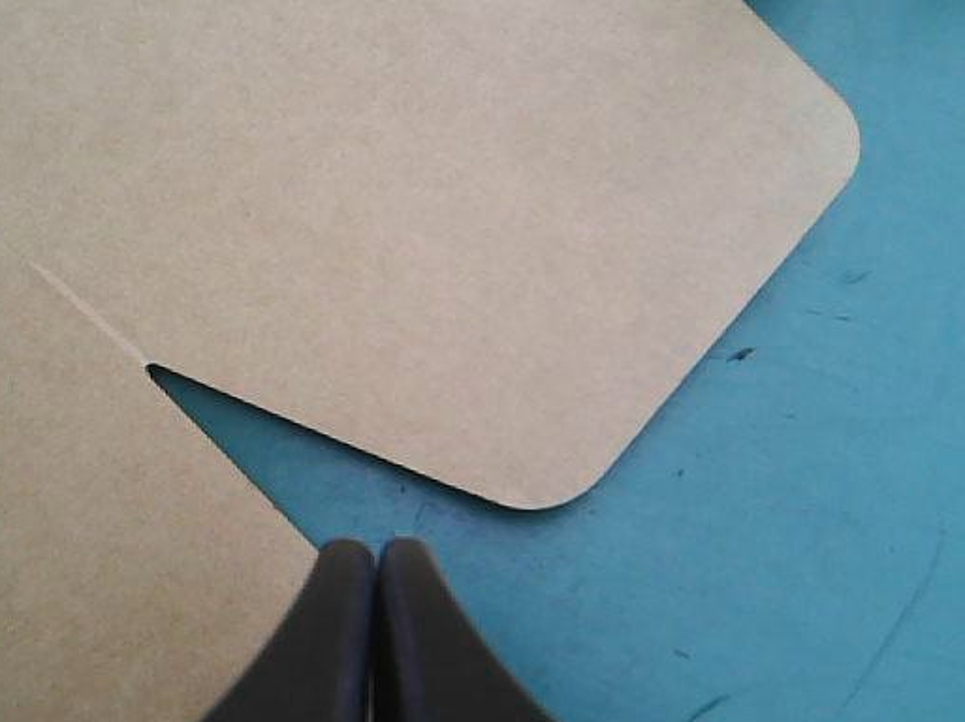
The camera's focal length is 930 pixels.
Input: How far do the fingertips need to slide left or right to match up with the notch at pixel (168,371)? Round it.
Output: left: 5 centimetres
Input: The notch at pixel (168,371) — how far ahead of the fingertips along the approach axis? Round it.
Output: roughly 11 centimetres
